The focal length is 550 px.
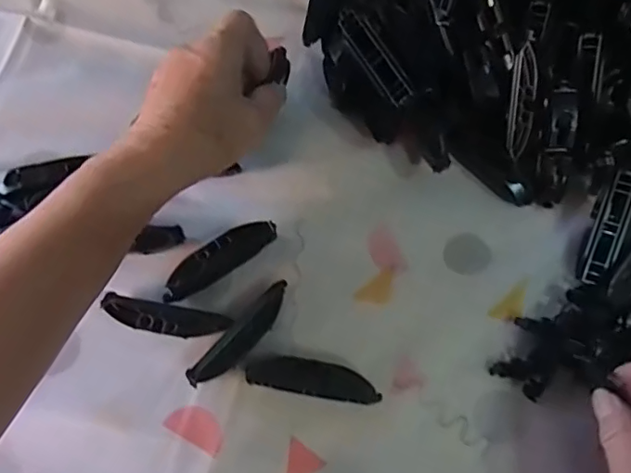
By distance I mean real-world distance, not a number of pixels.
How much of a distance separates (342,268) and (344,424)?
0.098 m

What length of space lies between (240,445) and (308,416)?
0.044 metres

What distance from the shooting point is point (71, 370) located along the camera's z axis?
348mm

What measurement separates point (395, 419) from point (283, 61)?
25.1 centimetres

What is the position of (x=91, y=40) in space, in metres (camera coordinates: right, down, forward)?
(-0.165, -0.145, 0.416)

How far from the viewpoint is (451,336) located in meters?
0.347

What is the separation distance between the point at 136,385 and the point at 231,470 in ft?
0.262

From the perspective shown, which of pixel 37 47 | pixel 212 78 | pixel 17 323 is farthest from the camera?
pixel 37 47

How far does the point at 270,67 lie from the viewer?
371 millimetres

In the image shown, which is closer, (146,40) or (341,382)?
(341,382)

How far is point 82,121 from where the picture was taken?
0.401 meters

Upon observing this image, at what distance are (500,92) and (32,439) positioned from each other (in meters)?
0.361

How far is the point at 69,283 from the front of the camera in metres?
0.282

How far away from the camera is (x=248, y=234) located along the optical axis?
0.360m

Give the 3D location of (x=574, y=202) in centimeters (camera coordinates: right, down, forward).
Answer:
(18.0, -2.3, 36.8)

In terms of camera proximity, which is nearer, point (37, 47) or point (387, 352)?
point (387, 352)

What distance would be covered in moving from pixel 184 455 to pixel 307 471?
0.075m

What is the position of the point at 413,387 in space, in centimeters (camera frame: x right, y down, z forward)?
(6.2, 9.5, 33.8)

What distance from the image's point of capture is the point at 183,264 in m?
0.354

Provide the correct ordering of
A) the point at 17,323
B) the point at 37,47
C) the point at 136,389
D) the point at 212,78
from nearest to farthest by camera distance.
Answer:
the point at 17,323 < the point at 212,78 < the point at 136,389 < the point at 37,47

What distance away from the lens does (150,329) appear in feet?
1.129

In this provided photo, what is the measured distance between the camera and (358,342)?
1.137 ft

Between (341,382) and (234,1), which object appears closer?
(341,382)
